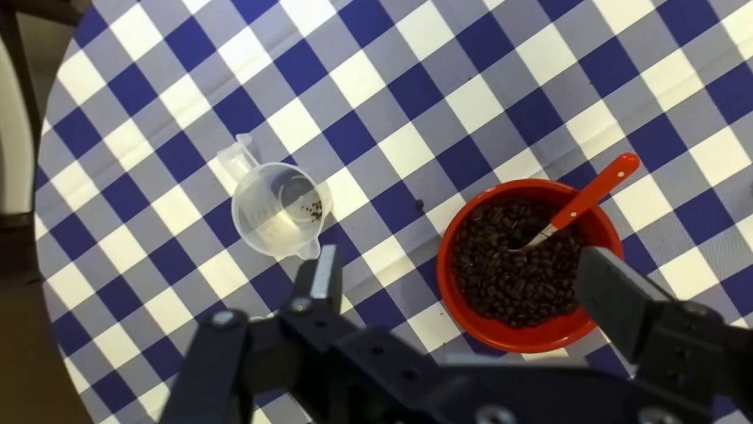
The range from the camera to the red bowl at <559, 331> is 407 millimeters.
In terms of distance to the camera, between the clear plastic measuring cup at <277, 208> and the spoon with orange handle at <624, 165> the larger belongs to the clear plastic measuring cup.
